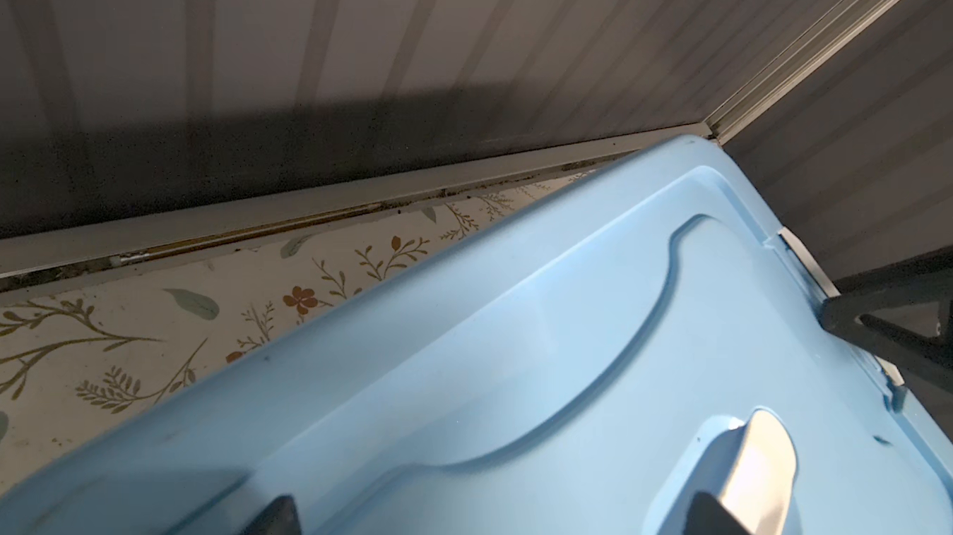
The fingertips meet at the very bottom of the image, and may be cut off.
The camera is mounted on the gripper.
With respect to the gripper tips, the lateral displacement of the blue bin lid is 0.1 cm left.
